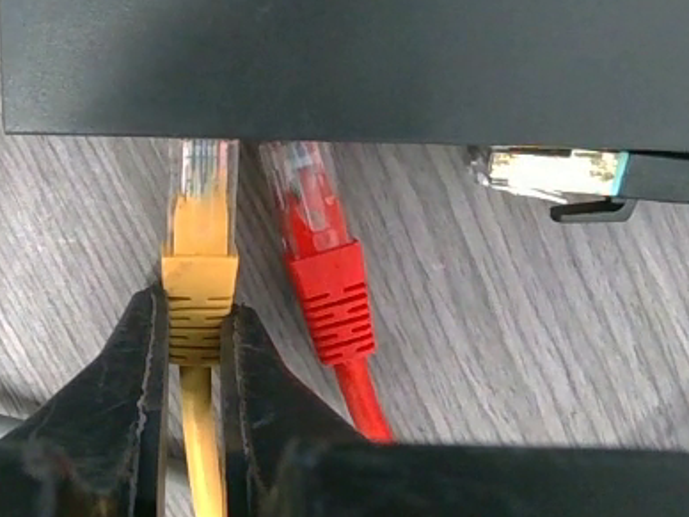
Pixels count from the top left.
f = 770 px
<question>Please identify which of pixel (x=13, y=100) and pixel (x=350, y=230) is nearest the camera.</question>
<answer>pixel (x=13, y=100)</answer>
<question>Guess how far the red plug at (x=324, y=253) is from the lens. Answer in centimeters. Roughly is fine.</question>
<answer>14cm</answer>
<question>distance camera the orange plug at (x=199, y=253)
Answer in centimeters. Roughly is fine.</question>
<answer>12cm</answer>
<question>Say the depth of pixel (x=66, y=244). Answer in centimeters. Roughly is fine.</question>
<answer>14cm</answer>
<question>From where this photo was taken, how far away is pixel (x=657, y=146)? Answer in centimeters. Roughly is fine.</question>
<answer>13cm</answer>
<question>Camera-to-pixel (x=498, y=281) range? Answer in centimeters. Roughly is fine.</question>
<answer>16cm</answer>
